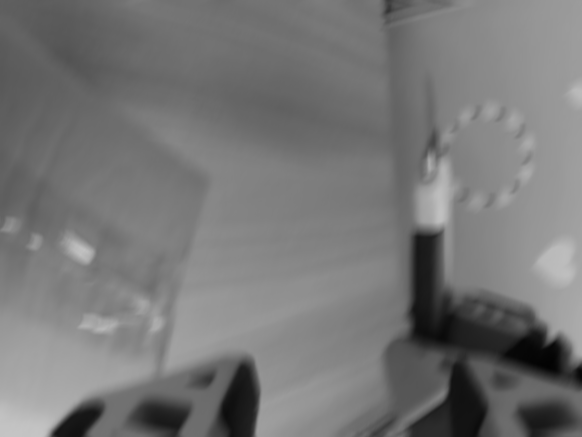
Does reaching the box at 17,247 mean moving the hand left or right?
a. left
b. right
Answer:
a
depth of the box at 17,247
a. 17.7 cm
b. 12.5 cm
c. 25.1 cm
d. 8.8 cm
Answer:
b
